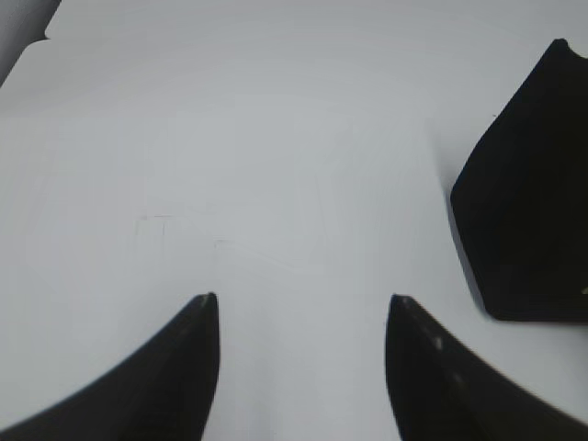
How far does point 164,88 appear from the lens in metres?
0.481

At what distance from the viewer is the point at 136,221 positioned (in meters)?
0.362

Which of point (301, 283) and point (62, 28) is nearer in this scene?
point (301, 283)

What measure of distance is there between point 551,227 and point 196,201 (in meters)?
0.260

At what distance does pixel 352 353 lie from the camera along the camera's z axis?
30.1 centimetres

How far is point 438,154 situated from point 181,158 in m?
0.241

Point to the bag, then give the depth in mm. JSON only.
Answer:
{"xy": [533, 202], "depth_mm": 279}

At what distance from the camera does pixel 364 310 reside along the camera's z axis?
32.1cm

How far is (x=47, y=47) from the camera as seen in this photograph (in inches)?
20.71

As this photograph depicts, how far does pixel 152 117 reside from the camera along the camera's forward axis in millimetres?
449

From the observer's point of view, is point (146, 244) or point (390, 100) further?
point (390, 100)

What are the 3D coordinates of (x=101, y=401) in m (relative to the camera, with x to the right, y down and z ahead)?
(-0.030, 0.030, 0.071)

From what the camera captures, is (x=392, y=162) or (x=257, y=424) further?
(x=392, y=162)

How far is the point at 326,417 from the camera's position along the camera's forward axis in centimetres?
27.4

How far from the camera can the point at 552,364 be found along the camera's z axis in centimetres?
30.2

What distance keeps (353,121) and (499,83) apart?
7.23 inches

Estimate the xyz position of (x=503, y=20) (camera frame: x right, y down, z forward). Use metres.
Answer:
(0.273, -0.248, 0.602)

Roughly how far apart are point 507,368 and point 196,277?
0.222 m
